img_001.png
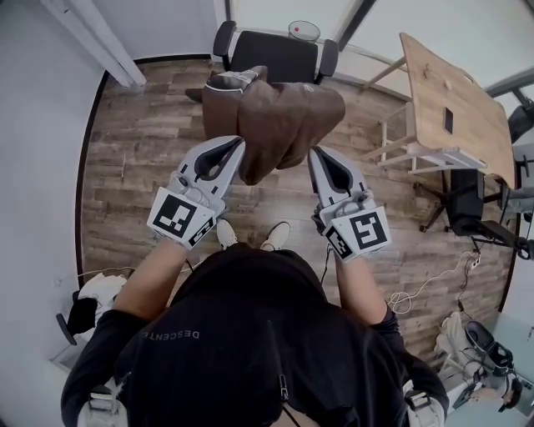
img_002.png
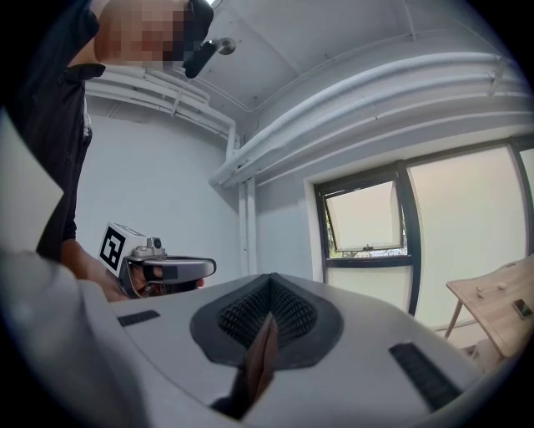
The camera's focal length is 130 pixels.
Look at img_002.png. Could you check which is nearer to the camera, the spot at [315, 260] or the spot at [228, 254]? the spot at [315, 260]
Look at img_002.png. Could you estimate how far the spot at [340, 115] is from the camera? approximately 69.5 centimetres
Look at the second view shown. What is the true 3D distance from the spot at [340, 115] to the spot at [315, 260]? approximately 125.9 centimetres
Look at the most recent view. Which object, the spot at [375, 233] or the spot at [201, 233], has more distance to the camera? the spot at [201, 233]
